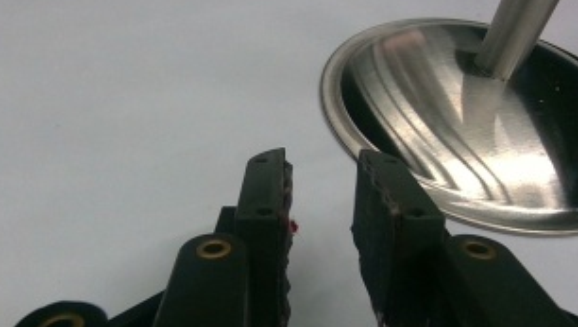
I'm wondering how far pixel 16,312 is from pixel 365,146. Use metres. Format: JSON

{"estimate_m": 0.131}

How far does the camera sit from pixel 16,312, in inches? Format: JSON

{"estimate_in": 4.6}

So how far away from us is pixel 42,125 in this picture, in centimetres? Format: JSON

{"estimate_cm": 17.2}

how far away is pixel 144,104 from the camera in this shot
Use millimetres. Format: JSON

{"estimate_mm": 184}

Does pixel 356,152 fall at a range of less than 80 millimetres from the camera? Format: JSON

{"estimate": false}

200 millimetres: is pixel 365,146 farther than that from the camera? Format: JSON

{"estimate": false}

